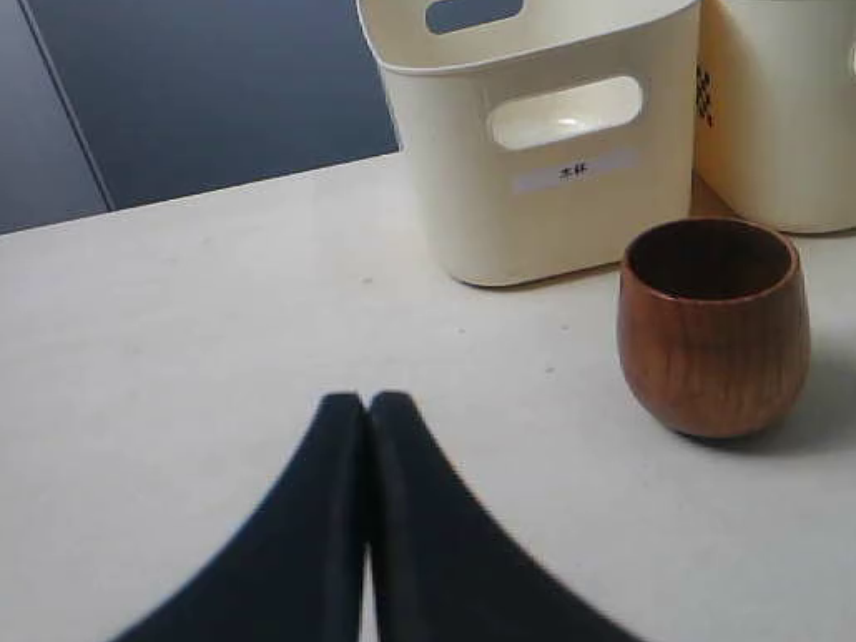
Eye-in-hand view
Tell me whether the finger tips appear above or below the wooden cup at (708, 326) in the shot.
below
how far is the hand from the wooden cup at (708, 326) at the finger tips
~9.9 inches
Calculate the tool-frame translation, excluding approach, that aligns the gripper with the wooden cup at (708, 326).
right: 5.5 inches, down: 3.0 inches
